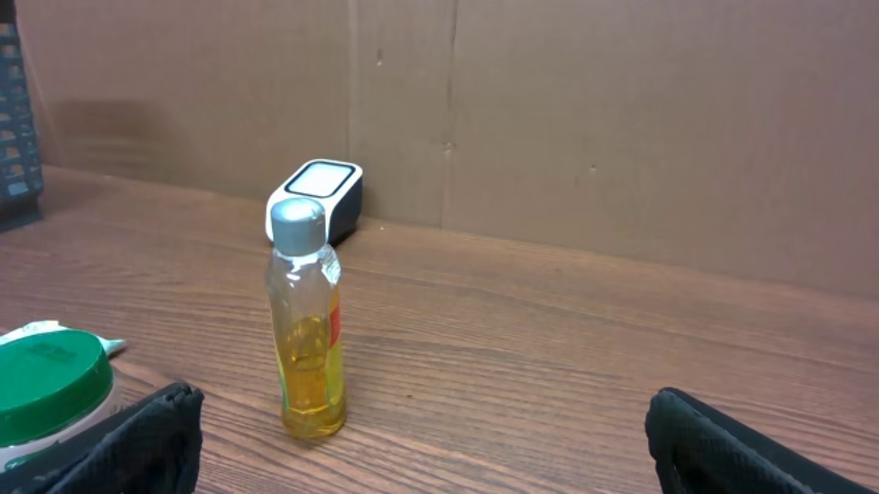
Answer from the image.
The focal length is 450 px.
Operator: If the silver cap located at (x=297, y=213) and the green-lidded jar were packed into a tray keeping their left-to-right order from the photo, which end would the green-lidded jar go in, right or left?
Robot: left
Operator: Which vertical line of a 3x3 composition grid lies farther from the green-lidded jar: right or left?
Robot: right
Operator: For someone standing in front of the camera and facing it, is the silver cap located at (x=297, y=213) to their left or right?
Robot: right
Operator: Which way should the bottle located at (x=304, y=272) slide to get closer to the centre of the photo, right or left?
Robot: right
Operator: Looking from the bottom of the picture upward, is the silver cap located at (x=297, y=213) seen later than the green-lidded jar?
Robot: yes
